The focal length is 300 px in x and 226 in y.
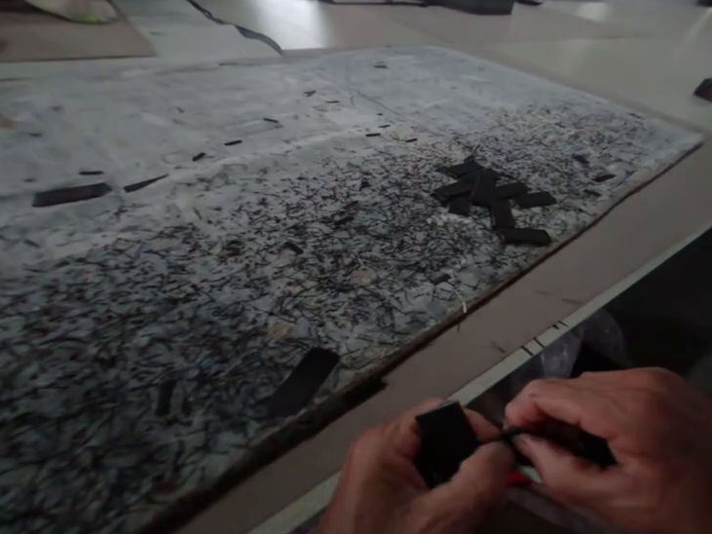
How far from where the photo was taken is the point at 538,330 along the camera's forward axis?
22.2cm

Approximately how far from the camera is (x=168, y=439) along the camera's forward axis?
7.58 inches

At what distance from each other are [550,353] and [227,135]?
1.04m

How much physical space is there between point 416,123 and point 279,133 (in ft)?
0.60

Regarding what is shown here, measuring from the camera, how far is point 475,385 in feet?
0.65

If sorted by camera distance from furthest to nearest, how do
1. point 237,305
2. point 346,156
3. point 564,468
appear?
point 346,156
point 237,305
point 564,468

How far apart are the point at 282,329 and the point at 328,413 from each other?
0.08 meters

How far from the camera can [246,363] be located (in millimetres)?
215

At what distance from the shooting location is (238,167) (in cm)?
35.0

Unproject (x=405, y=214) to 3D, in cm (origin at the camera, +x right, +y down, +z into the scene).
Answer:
(5.0, -6.9, 29.7)

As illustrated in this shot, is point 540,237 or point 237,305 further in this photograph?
point 540,237

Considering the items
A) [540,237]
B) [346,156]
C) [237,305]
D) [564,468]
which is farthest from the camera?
[346,156]

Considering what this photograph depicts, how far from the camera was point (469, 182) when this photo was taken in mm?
314

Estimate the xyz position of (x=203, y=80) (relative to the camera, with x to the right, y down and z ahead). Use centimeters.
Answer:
(-21.6, -36.5, 50.7)

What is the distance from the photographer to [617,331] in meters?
0.88

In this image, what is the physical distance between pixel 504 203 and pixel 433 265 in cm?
13.5

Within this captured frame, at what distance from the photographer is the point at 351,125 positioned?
40.9 centimetres

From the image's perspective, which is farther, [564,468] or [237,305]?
[237,305]

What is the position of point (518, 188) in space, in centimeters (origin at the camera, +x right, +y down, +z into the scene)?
(18.8, -12.2, 32.0)

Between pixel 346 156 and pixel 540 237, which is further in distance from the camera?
pixel 346 156

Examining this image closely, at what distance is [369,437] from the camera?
0.469ft

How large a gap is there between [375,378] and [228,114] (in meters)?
0.46

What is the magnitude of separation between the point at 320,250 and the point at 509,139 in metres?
0.35
